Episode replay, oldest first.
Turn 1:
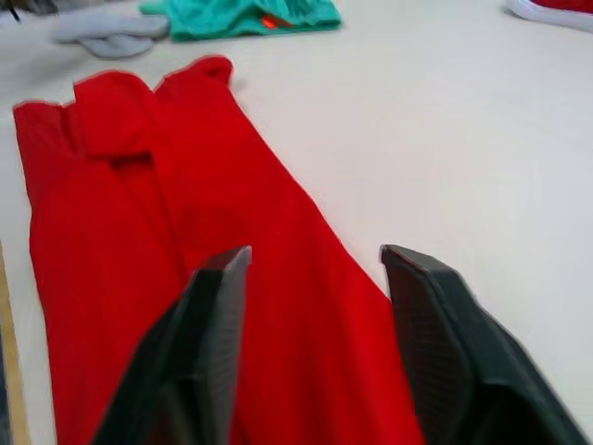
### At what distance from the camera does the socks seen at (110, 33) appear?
About 46.5 centimeters

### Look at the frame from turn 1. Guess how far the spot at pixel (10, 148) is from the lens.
About 30.8 centimeters

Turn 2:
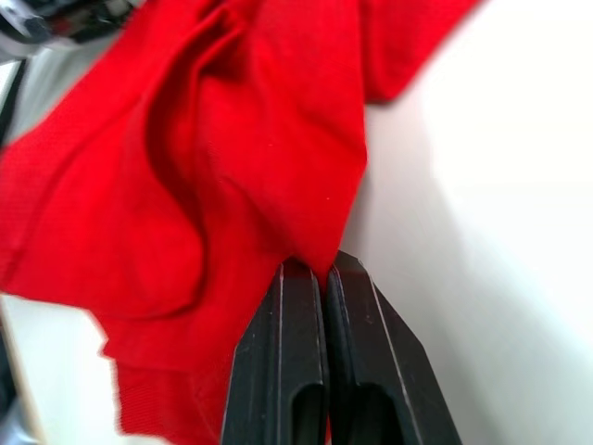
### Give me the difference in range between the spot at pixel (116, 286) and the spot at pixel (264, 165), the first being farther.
About 3.4 centimeters

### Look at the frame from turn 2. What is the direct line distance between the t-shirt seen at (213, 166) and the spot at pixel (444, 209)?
About 7.1 centimeters

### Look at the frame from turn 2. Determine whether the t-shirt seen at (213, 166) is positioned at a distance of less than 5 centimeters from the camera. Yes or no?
No

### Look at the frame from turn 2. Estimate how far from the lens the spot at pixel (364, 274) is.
About 7.5 centimeters

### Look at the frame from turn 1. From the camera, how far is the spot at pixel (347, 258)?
About 19.3 centimeters

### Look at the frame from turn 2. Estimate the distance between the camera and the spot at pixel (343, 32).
About 10.9 centimeters

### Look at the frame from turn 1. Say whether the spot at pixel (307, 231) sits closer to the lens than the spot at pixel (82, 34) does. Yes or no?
Yes

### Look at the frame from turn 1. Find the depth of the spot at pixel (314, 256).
About 19.5 centimeters

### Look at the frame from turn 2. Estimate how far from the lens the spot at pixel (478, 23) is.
About 10.9 centimeters

